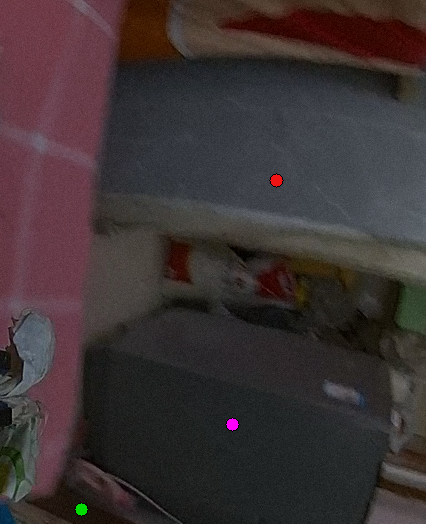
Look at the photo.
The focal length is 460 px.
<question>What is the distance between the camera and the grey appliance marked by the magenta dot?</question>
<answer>It's roughly 107.4 cm from the lens.</answer>
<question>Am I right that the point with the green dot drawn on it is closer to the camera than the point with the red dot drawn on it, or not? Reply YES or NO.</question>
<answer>NO</answer>
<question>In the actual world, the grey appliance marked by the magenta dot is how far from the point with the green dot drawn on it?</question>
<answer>They're about 43.0 cm apart.</answer>
